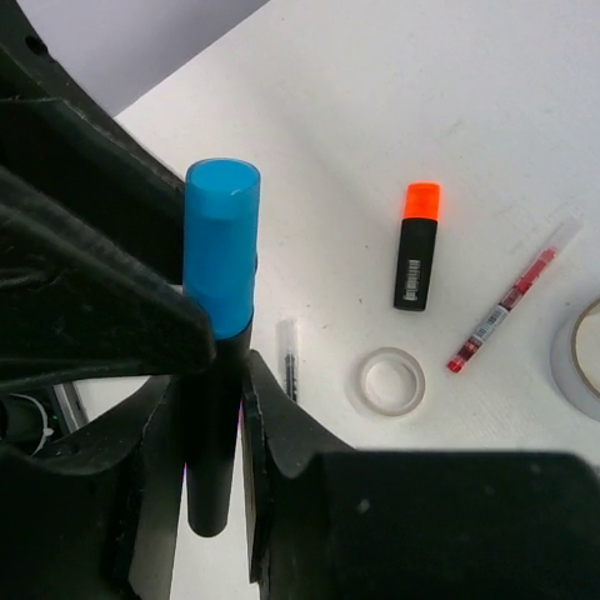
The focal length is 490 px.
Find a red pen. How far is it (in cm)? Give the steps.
Position in the image: (506, 299)
Edges: (451, 371), (573, 221)
Size in pixels = sqrt((573 - 451)**2 + (371 - 221)**2) = 193 px
True size ~ 14.7 cm
Distance from the camera = focal length * true size / size in pixels = 490 * 14.7 / 193 = 37.3 cm
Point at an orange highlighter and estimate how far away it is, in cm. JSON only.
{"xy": [415, 248], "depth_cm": 38.2}
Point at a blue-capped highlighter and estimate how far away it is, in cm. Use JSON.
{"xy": [219, 256], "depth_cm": 9.7}
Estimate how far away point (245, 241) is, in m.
0.097
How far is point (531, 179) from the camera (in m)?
0.381
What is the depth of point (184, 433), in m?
0.121
